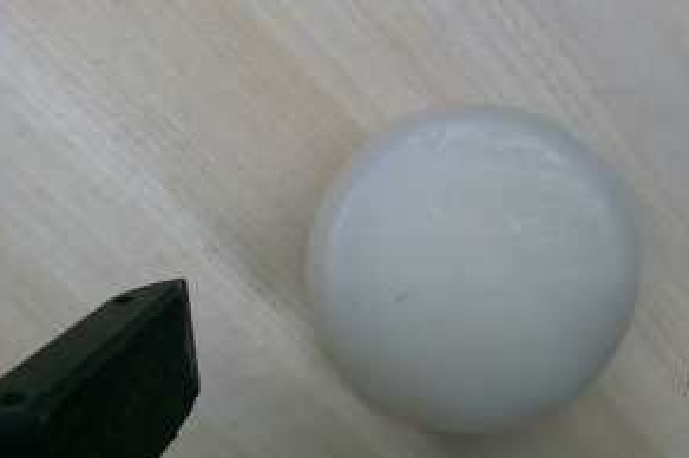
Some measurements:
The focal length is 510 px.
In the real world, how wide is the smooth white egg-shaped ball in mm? 62
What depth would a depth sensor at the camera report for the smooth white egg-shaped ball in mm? 91
